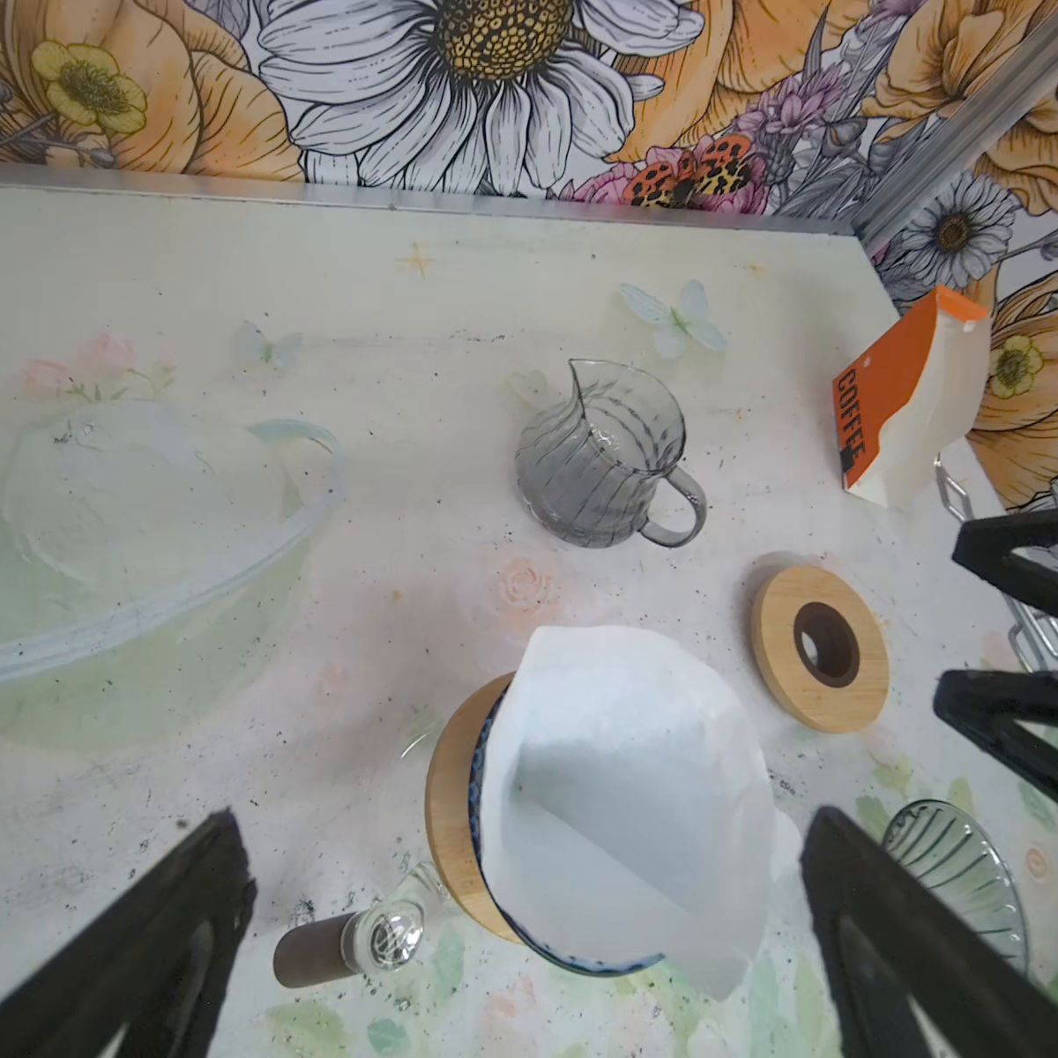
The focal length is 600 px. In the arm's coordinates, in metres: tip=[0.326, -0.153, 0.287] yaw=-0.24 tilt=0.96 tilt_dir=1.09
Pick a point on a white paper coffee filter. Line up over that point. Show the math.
White paper coffee filter: at (629, 821)
Spot straight below the gripper: (362, 833)
Gap right in the picture ≈ 0.085 m
Gap up in the picture ≈ 0.003 m
Picture right, in the arm's axes = (cos(yaw), sin(yaw)) = (cos(-0.24), sin(-0.24)) = (0.971, -0.238)
Picture up, in the arm's axes = (-sin(yaw), cos(yaw)) = (0.238, 0.971)
Move = gap right · picture right + gap up · picture up = 0.085 · (0.971, -0.238) + 0.003 · (0.238, 0.971) = (0.083, -0.017) m
Goal = tip + move = (0.326, -0.153) + (0.083, -0.017) = (0.409, -0.170) m
Distance to move = √(0.083² + (-0.017)²) = 0.085 m
Lined up already (within 0.02 m)? 0.085 ≥ 0.02, so no
